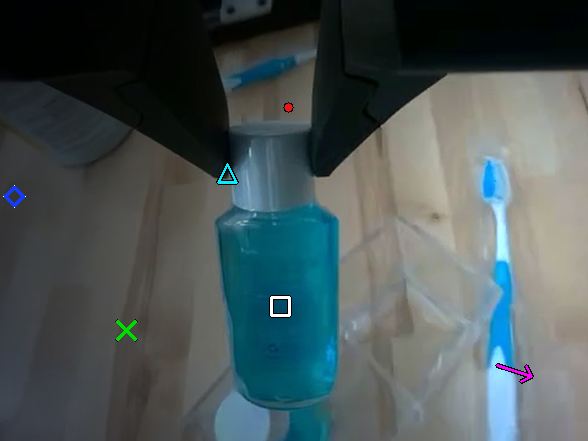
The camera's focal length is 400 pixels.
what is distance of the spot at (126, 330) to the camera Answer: approx. 28.6 centimeters
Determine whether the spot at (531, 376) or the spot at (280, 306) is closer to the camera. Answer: the spot at (280, 306)
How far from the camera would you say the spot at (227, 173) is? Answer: approx. 10.3 centimeters
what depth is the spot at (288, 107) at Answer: approx. 32.8 centimeters
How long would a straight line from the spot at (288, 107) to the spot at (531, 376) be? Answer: approx. 24.9 centimeters
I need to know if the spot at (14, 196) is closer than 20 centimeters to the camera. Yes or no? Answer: no
